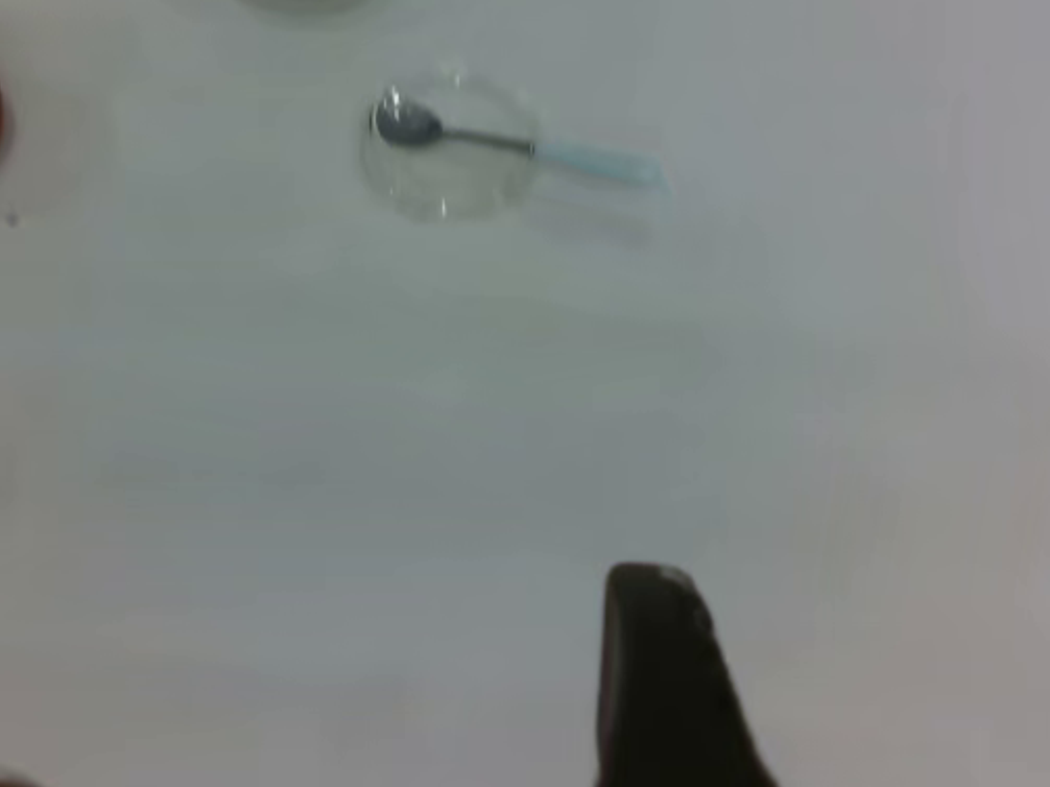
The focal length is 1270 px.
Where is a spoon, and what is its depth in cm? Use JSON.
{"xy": [408, 126], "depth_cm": 60.8}
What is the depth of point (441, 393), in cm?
53.3
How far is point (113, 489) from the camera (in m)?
0.52
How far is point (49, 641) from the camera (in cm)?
48.4
